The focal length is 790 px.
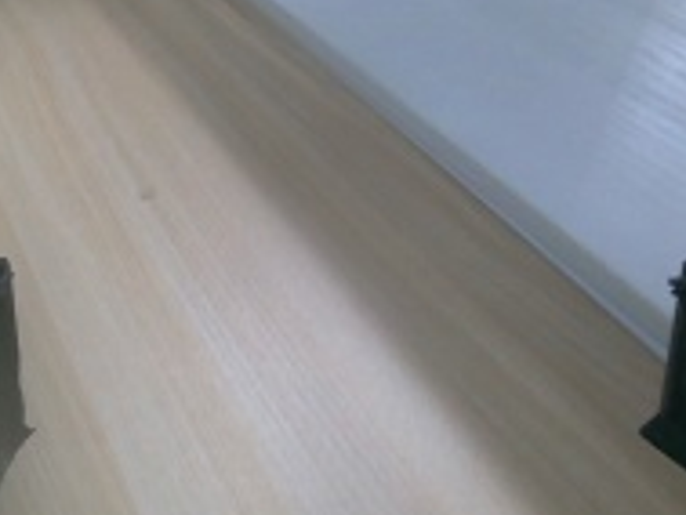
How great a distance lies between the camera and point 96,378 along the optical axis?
19.9cm

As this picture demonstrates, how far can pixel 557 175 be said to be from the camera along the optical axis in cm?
22.8

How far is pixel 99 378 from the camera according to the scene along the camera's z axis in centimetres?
19.9

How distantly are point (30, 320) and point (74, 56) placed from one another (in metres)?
0.14

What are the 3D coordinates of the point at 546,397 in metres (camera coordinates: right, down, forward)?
(0.048, 0.033, 0.193)

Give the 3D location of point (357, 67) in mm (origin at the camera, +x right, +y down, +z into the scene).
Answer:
(4, -65, 270)

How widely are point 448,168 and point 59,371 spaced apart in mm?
129

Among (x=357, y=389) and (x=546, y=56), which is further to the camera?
(x=546, y=56)

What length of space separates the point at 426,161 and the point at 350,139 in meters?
0.03

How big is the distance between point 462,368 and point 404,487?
1.41 inches

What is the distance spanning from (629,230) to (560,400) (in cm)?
5.1

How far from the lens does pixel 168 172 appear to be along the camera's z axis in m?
0.26

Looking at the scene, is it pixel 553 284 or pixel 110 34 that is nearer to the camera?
pixel 553 284

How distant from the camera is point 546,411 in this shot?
0.626ft

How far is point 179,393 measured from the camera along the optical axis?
7.68 inches

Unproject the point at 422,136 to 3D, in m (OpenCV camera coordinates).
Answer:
(0.025, -0.039, 0.253)

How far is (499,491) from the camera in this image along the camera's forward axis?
6.97 inches

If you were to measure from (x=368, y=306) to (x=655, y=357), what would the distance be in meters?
0.07

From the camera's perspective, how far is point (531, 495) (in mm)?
176

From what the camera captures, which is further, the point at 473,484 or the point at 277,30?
the point at 277,30

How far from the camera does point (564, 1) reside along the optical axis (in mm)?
295
